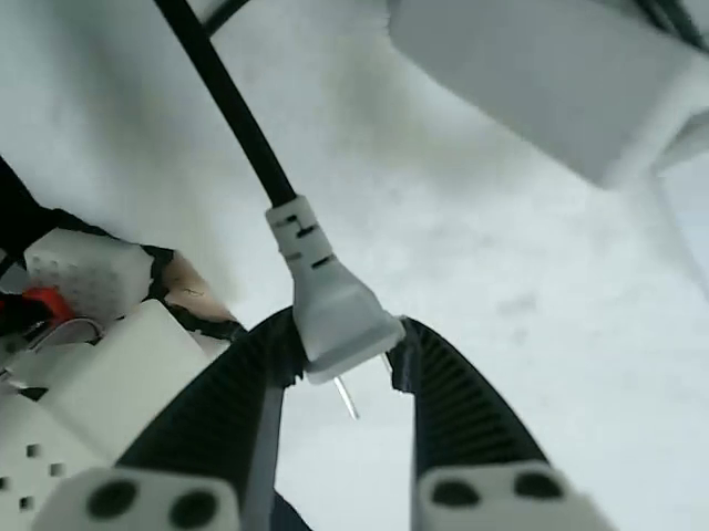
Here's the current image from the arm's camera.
1. Is the distance from the camera to the spot at (271,252) greater than the distance to the spot at (625,384)?
yes
